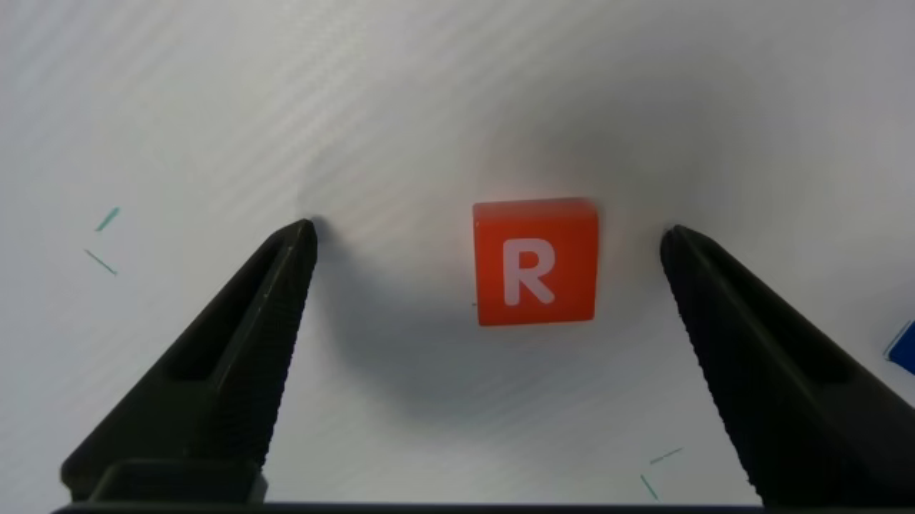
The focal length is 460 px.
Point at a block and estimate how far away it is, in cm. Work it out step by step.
Position in the image: (535, 234)
Edges: (476, 264), (598, 258)
Apparent size = √((598 - 476)² + (264 - 258)²) = 122 px
Physical size ≈ 2.8 cm
Distance from the camera = focal length × physical size / apparent size = 460 × 2.8 / 122 = 10.6 cm
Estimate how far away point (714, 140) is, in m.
0.112
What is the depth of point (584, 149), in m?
0.114
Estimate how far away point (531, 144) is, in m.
0.114
